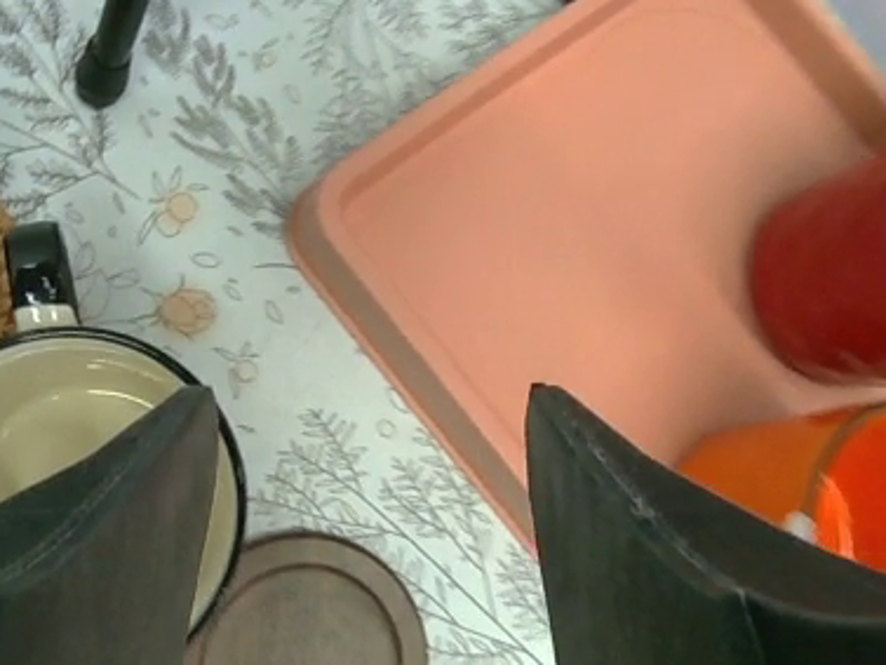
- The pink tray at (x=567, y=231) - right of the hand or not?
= yes
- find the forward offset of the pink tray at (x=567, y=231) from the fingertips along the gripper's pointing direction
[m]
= 0.163
